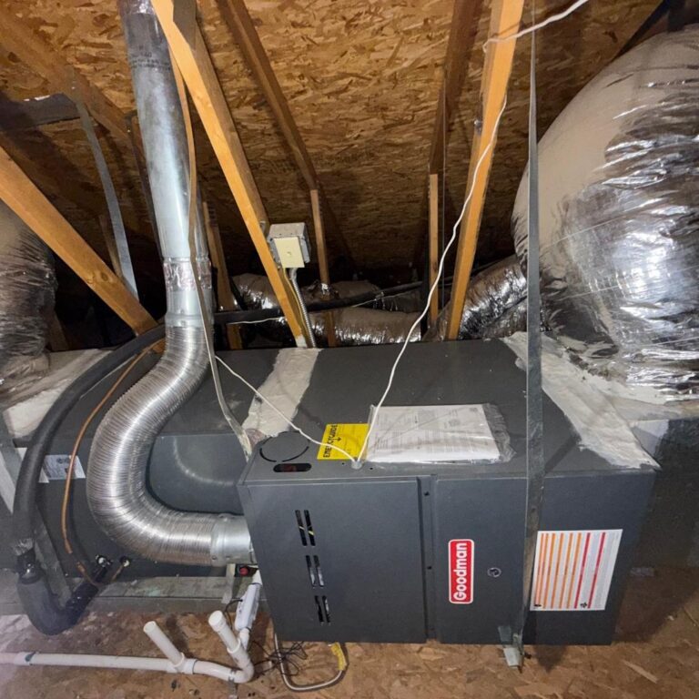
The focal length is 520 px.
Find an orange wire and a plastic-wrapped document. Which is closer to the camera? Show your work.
Orange wire: at (74, 457), depth ~ 117.7 cm
Plastic-wrapped document: at (436, 434), depth ~ 100.8 cm
Comparison: 100.8 < 117.7
Closer to the camera: plastic-wrapped document
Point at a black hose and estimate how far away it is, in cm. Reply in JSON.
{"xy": [37, 451], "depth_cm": 114.9}
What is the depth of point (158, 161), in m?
1.110
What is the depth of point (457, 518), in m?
0.961
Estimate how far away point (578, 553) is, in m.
0.972
